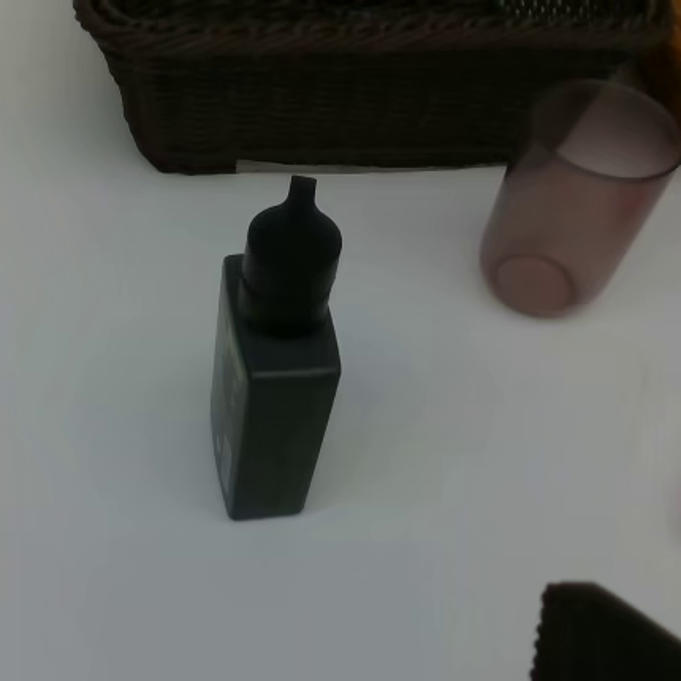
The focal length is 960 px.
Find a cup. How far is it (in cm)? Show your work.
Position in the image: (577, 198)
Endpoints: (515, 161), (634, 236)
Size in the image = √((634 - 515)² + (236 - 161)²) = 141 px
True size ≈ 6.4 cm
Distance from the camera = focal length × true size / size in the image = 960 × 6.4 / 141 = 43.6 cm
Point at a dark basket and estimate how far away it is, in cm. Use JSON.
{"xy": [366, 79], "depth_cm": 48.6}
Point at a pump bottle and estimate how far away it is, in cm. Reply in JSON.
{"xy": [276, 372], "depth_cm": 32.9}
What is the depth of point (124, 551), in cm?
40.0
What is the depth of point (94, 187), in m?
0.535
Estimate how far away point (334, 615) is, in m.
0.389
